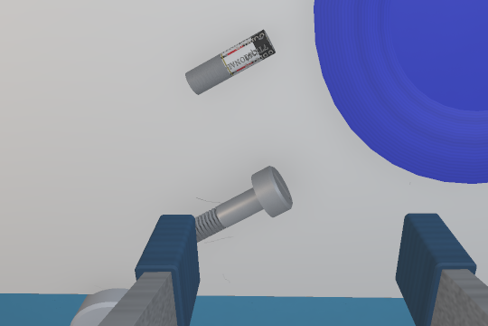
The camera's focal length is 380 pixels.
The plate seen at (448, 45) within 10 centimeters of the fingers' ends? No.
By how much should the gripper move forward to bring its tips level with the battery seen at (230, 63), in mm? The battery seen at (230, 63): 176 millimeters.
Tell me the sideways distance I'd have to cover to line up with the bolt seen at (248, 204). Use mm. 26 millimeters to the left, approximately.
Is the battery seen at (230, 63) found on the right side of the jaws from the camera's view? No.
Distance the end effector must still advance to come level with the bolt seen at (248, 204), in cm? About 16.5 centimeters along the axis.
